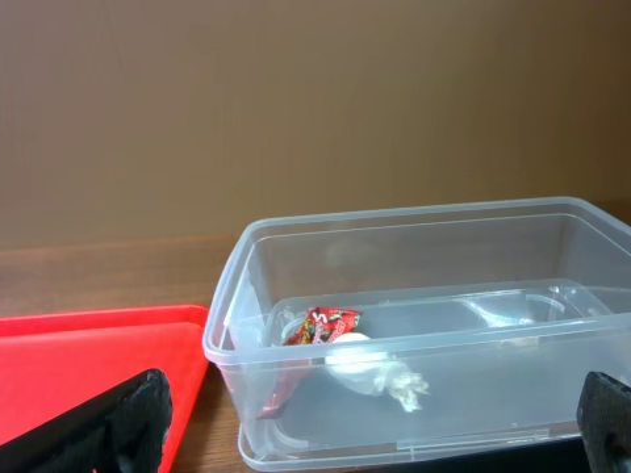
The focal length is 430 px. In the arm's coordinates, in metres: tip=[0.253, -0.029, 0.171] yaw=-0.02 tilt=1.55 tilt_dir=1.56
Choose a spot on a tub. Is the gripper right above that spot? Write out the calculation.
Tub: at (483, 225)
Spot straight below the gripper: below the image
Gap right in the image ~ 0.094 m
Gap up in the image ~ 0.293 m
Image right, in the arm's axes = (cos(yaw), sin(yaw)) = (cos(-0.02), sin(-0.02)) = (1.000, -0.020)
Image up, in the arm's axes = (-sin(yaw), cos(yaw)) = (0.020, 1.000)
Move = gap right * image right + gap up * image up = 0.094 * (1.000, -0.020) + 0.293 * (0.020, 1.000) = (0.100, 0.291) m
Target = tip + move = (0.253, -0.029) + (0.100, 0.291) = (0.353, 0.262) m
Distance to move = sqrt(0.100**2 + 0.291**2) = 0.308 m
Lined up (within 0.02 m)? 0.308 >= 0.02, so no
